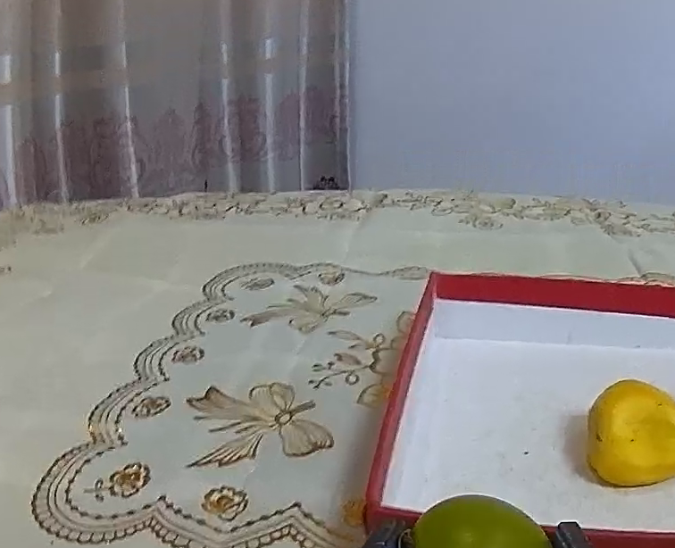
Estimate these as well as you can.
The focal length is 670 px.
Operator: between the spot at pixel (x=254, y=120) and the spot at pixel (x=113, y=117) which is further from camera
Robot: spot at pixel (x=254, y=120)
Operator: Which is the closer of the two, the spot at pixel (x=124, y=445) or the spot at pixel (x=186, y=76)?
Robot: spot at pixel (x=124, y=445)
Operator: What's the depth to the spot at pixel (x=596, y=179)? Give it in cm. A rough figure will do. Number only.
Robot: 119
